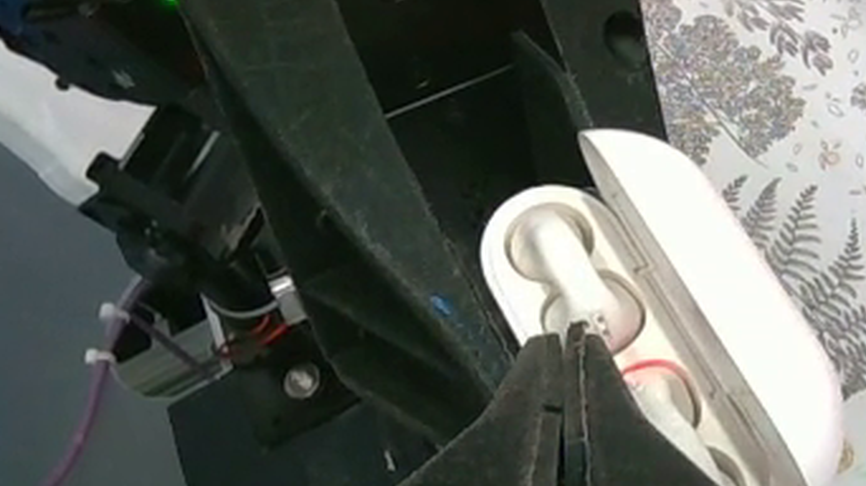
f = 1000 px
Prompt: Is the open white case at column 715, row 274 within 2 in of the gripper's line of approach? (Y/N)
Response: Y

